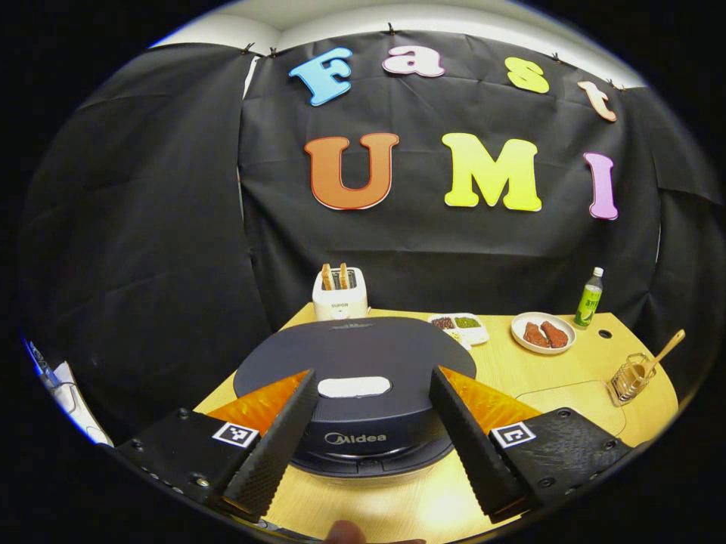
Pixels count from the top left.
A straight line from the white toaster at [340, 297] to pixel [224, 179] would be 0.64 m long.
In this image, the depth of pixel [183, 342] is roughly 0.61 m.
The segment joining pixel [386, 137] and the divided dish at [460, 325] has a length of 0.67 m.
